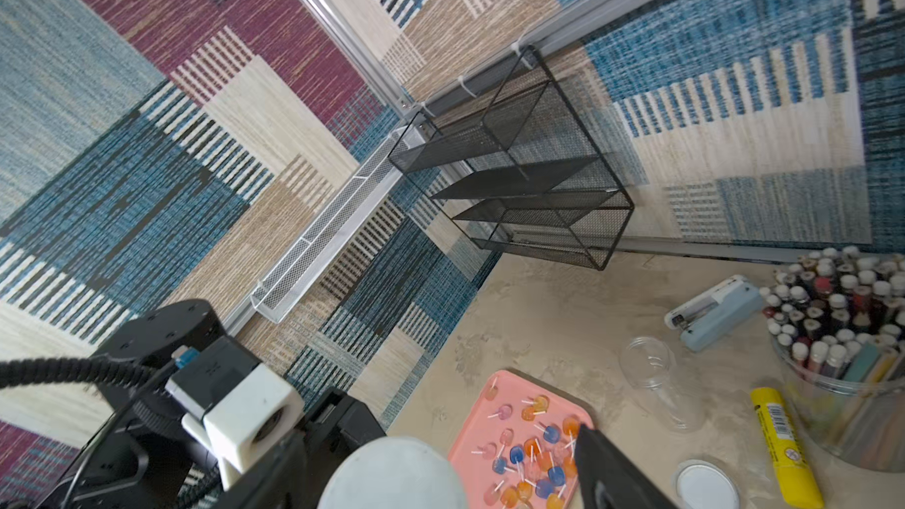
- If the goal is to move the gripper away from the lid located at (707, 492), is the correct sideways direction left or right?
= left
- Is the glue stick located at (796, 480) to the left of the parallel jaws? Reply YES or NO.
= NO
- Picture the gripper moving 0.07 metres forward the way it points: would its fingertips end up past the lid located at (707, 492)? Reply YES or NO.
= NO
